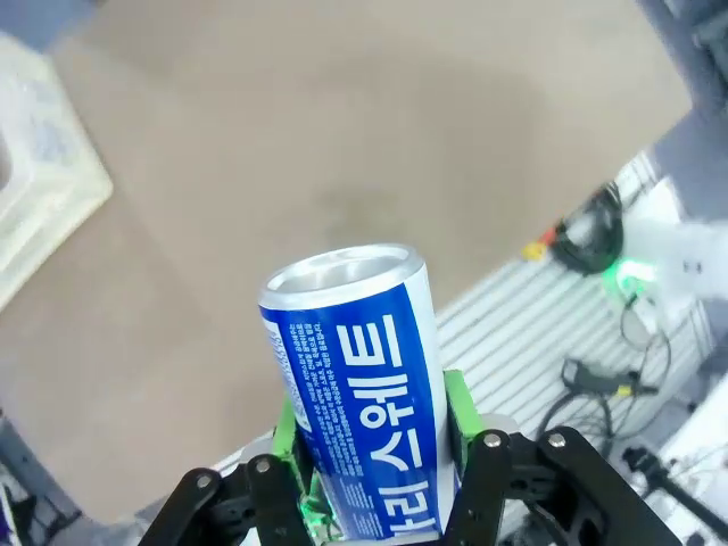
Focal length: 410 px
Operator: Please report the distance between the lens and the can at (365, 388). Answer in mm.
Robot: roughly 115 mm
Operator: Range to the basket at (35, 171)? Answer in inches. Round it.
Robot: roughly 14 in
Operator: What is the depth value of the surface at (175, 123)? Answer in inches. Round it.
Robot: roughly 17 in
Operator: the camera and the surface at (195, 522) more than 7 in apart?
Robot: no
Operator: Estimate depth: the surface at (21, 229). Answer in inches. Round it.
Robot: roughly 13 in
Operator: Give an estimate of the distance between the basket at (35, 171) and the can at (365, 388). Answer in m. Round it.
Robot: roughly 0.49 m
